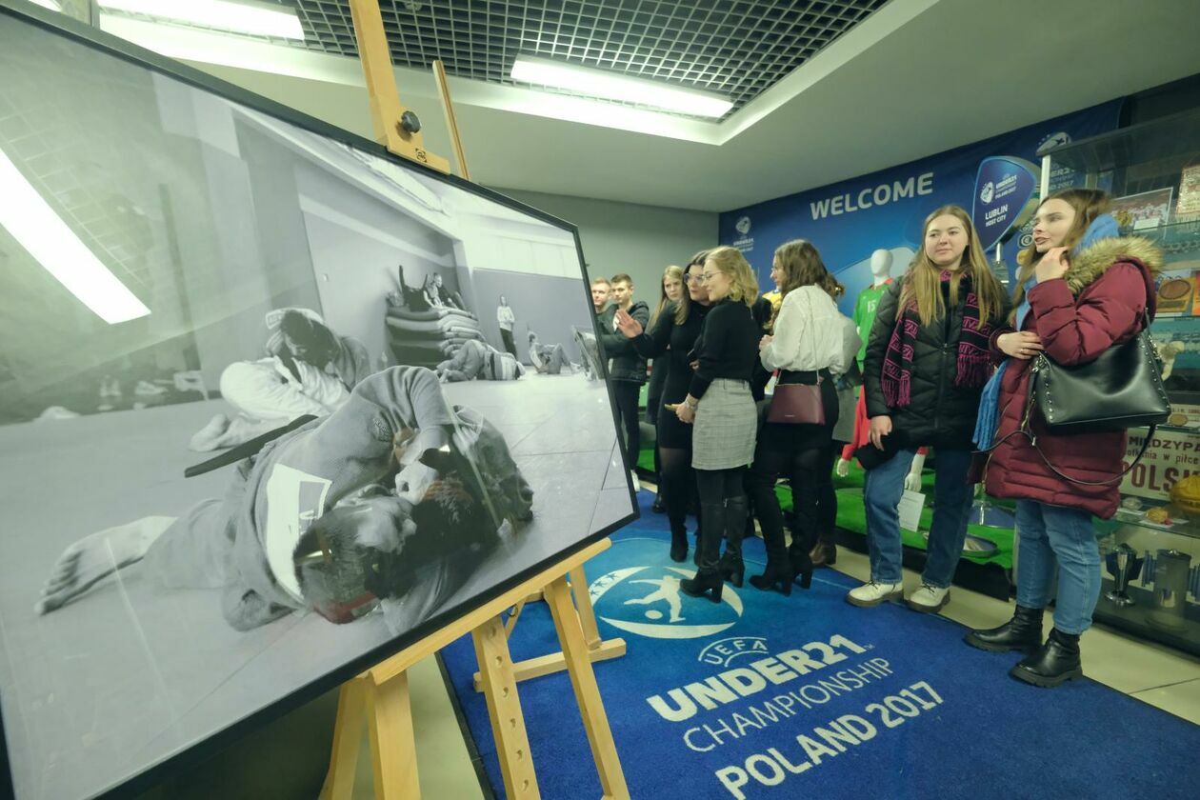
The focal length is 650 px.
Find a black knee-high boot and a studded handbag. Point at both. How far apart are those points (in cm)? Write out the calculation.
Black knee-high boot: pixel (709, 554), depth ≈ 284.7 cm
Studded handbag: pixel (1101, 396), depth ≈ 204.6 cm
Offset across the image ≈ 129.1 cm
Depth offset = 284.7 - 204.6 = 80.1 cm
Distance = √(offset across the image² + depth offset²) = √(129.1² + 80.1²) = 151.9 cm
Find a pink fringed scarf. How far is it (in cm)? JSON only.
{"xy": [966, 355], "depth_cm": 245.4}
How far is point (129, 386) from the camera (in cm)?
98.0
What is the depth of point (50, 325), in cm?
93.1
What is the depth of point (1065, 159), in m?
2.789
